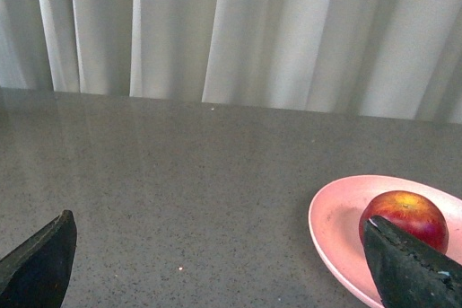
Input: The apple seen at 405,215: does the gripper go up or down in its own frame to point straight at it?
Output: down
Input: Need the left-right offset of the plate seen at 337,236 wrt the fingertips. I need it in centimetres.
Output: right 17.4
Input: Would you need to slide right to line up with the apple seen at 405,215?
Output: yes
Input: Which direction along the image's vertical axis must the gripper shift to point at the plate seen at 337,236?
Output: down
